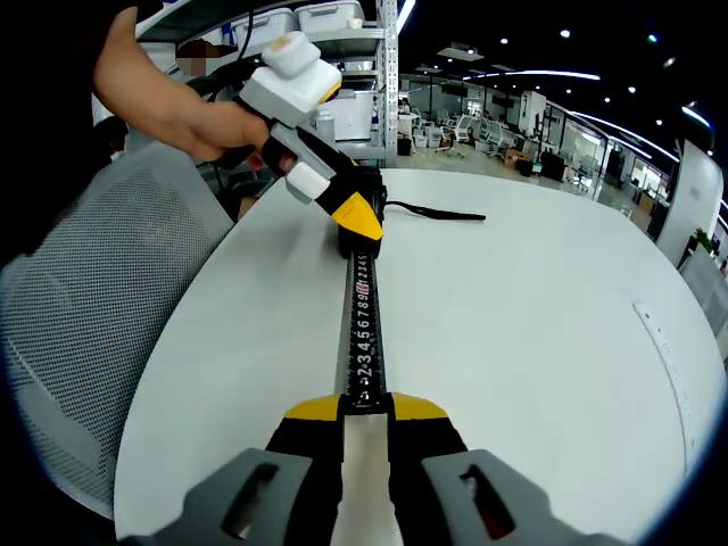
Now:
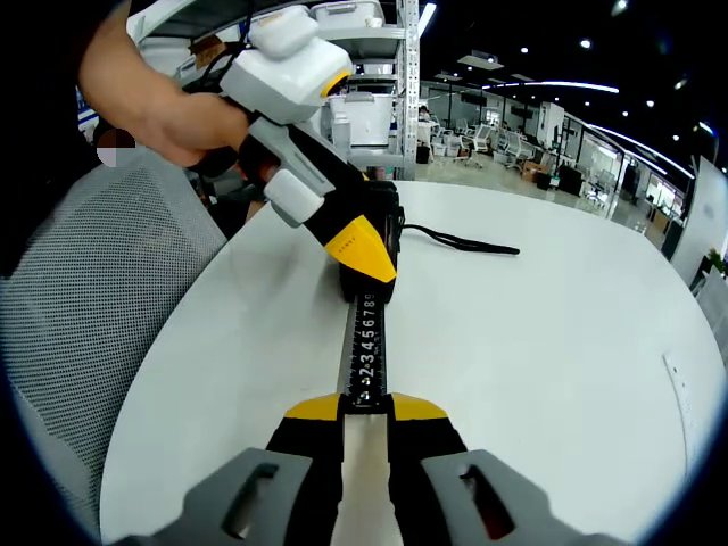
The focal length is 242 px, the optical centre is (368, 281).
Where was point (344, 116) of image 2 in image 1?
[328, 113]
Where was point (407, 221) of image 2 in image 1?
[389, 198]
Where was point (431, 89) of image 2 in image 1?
[412, 81]
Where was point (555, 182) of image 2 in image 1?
[538, 168]
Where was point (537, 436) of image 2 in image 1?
[509, 351]
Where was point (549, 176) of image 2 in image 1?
[532, 163]
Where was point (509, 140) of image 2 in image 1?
[490, 129]
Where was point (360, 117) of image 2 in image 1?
[342, 113]
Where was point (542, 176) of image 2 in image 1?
[524, 163]
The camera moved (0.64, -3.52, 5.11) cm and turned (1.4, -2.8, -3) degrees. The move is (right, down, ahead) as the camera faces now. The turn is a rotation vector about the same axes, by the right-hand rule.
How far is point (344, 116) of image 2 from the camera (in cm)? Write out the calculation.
Match in image 1: (328, 113)
Lens distortion: too large to triangulate
Depth by eye ≈ 88.3 cm
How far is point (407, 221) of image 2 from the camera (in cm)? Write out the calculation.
Match in image 1: (389, 198)
Lens distortion: small
Corrected for the turn = (389, 198) rotated by (-1.4, 2.8, 3) degrees = (405, 206)
Disparity in y = 206 − 221 = -15 px
Pixels from centre = 206 − 281 = -75 px
Depth = (focal length × move down − pixels from centre × move ahead) / disparity = (242 × (-3.52) − (-75) × 5.11) / (-15) = (-851.84 − (-383.25)) / (-15) = -468.59 / (-15) = 31.2 cm
